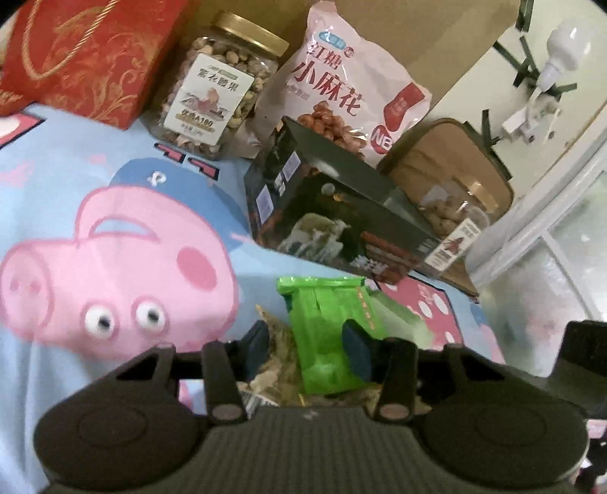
Which one is more in the foreground, the cartoon-pig blanket @ (76, 198) or the dark milk carton box @ (334, 213)?
The cartoon-pig blanket is the nearer one.
Which one is more in the foreground, the green snack packet @ (328, 334) or the gold lid @ (251, 34)?
The green snack packet is the nearer one.
Which one is more in the foreground, the surface at (260, 123) or the surface at (254, 289)?
The surface at (254, 289) is the nearer one.
